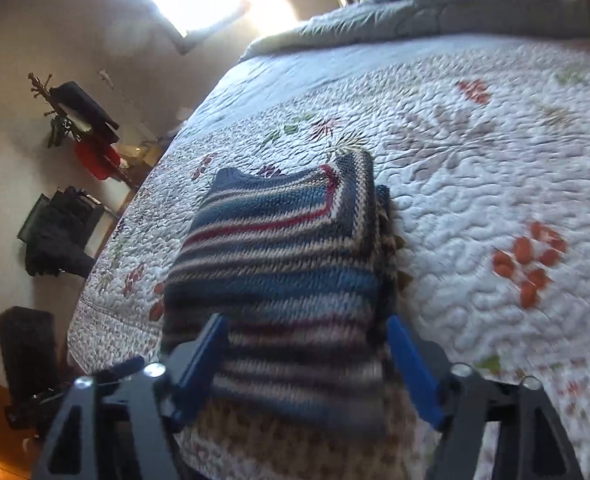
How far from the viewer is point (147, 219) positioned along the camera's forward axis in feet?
2.19

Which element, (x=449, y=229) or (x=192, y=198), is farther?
(x=192, y=198)

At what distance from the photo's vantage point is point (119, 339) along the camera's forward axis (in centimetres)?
41.1

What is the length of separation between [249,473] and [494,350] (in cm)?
24.1

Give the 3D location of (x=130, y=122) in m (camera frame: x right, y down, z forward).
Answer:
(-1.665, -1.192, 2.115)

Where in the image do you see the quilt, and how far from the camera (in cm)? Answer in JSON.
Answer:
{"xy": [503, 173], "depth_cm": 21.3}

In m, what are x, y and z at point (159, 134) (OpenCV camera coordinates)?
(-1.474, -1.151, 2.468)

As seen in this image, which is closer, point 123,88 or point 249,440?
point 249,440

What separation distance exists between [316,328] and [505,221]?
194 mm

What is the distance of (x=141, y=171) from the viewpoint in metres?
2.10

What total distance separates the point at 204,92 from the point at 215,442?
8.427 feet

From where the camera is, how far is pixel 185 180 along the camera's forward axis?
0.68 meters

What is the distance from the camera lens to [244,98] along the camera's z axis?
902 mm

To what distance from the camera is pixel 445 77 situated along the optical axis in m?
0.39

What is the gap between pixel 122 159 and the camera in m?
1.90

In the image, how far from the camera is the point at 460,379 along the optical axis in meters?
0.06

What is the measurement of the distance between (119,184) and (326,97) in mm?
2222

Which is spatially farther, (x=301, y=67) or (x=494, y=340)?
(x=301, y=67)
